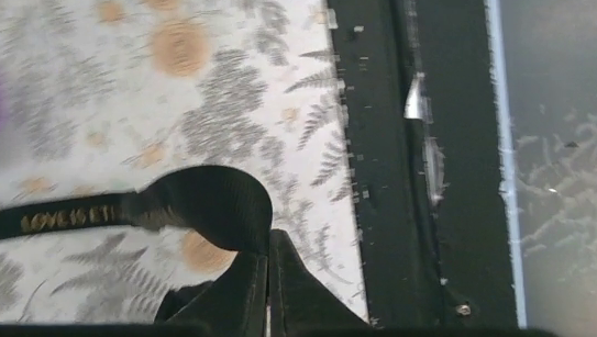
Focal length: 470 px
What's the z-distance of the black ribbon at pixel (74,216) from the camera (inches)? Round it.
13 inches

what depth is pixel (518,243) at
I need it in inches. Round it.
15 inches

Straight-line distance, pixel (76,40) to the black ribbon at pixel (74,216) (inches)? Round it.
5 inches

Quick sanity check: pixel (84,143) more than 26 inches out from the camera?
No

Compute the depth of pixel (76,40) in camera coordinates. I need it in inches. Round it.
13 inches

